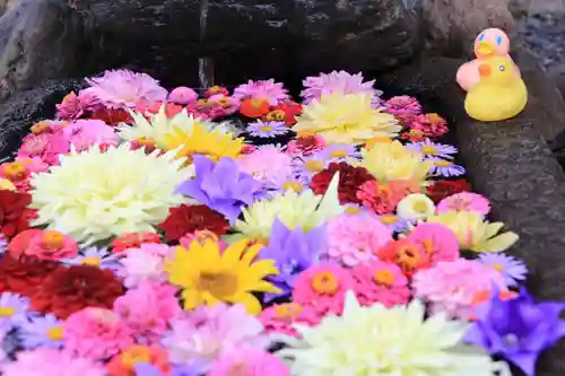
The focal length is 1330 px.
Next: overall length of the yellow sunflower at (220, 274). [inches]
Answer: Roughly 3.5 in.
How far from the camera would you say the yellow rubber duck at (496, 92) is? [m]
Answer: Its depth is about 1.355 m.
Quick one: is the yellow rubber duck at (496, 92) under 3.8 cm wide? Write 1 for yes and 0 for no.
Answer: 0
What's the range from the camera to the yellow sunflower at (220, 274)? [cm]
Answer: Estimated at 106.2 cm.
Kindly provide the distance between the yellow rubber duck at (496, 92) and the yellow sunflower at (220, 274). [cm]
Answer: Roughly 42.9 cm.
